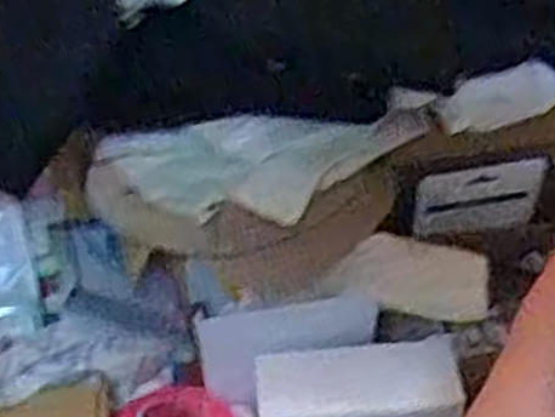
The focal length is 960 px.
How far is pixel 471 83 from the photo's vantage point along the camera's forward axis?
2.293 feet

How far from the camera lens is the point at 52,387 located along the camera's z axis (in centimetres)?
72.8

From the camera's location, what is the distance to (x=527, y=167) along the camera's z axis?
80.9 centimetres

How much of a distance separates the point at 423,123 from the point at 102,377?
0.314 m

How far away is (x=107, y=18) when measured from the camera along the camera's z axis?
0.644 metres

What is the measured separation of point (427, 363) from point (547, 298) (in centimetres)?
24.1

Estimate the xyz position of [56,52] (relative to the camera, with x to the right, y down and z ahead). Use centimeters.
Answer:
(-14.9, -10.4, 66.7)

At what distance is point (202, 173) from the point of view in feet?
2.297

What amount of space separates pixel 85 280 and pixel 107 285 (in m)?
0.019

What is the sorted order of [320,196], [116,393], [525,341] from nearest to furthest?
[525,341], [320,196], [116,393]

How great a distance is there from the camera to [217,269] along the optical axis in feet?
2.335

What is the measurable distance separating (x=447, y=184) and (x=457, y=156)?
0.092 ft

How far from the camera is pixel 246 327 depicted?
726 mm

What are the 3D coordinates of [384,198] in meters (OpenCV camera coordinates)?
(0.081, -0.008, 0.729)

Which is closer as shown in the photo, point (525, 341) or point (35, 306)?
point (525, 341)

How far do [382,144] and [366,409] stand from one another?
0.653 ft

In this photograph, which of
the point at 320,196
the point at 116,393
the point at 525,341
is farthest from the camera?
the point at 116,393

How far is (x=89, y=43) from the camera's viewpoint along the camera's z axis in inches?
26.00

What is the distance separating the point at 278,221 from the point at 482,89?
0.582ft

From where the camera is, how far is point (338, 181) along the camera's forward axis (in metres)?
0.687

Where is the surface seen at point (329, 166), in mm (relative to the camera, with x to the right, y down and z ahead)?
(36, -29, 680)

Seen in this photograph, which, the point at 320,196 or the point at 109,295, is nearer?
the point at 320,196

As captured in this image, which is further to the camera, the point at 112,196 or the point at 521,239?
the point at 521,239
